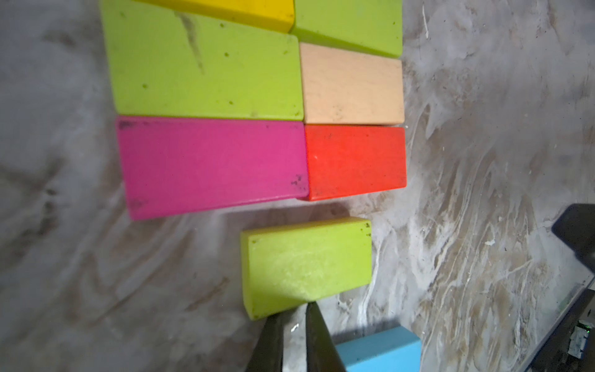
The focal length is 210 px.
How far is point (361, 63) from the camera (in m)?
0.09
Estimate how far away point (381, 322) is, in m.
0.13
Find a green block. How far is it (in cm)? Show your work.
Pixel: (304, 262)
Edges: (302, 224), (312, 301)
Apparent size = √((312 − 302)² + (301 − 224)²) = 78 px
Real size ≈ 3.0 cm
Distance from the camera = focal length × real size / apparent size = 210 × 3.0 / 78 = 8.1 cm
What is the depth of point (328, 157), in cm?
8.8
